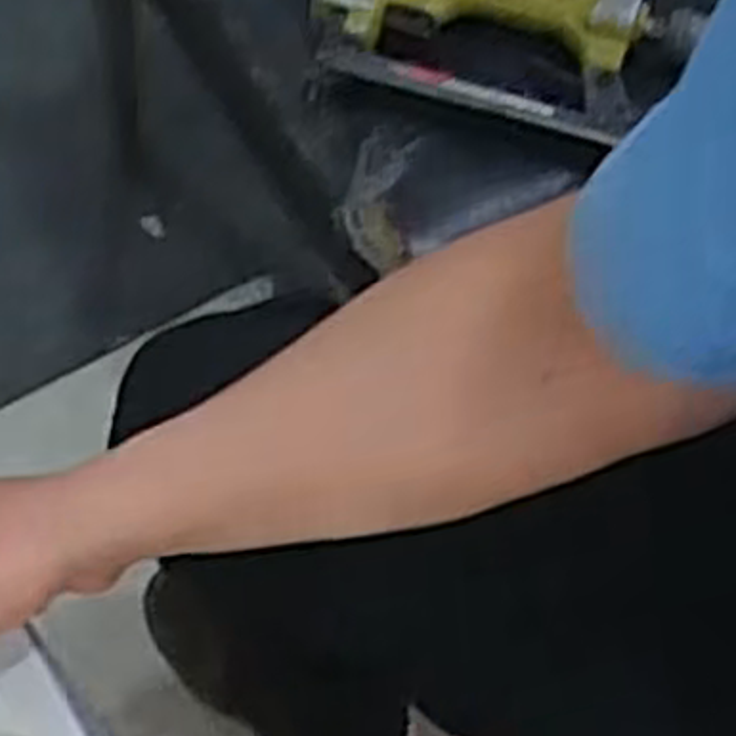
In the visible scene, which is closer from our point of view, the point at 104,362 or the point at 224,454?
the point at 224,454

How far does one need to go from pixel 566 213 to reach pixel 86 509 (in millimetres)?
229

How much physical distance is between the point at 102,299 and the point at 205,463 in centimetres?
67.9

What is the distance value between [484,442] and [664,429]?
6.6 centimetres

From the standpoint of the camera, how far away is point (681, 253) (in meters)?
0.419

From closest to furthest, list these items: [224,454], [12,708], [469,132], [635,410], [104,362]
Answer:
[635,410] → [224,454] → [12,708] → [469,132] → [104,362]

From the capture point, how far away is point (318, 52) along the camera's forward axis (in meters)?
0.748

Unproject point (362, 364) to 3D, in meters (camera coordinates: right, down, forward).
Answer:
(-0.002, -0.001, 0.552)

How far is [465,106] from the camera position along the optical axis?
737 mm

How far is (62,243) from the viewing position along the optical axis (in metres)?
1.241

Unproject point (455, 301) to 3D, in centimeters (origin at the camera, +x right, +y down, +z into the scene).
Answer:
(3.2, -2.5, 53.3)

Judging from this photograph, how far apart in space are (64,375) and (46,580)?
24.53 inches

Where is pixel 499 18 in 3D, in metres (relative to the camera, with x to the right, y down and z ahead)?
(0.068, -0.182, 0.757)

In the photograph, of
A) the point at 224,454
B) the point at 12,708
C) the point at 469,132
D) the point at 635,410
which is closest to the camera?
the point at 635,410

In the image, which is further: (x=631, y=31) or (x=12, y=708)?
(x=631, y=31)

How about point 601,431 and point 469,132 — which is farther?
point 469,132

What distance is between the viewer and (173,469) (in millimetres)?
580

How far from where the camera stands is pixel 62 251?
123.9cm

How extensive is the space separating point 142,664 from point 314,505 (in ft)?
1.821

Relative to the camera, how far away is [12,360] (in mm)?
1201

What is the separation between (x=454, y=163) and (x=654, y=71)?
11.1 cm

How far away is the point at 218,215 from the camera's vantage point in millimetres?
1215

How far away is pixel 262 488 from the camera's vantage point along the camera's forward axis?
568mm
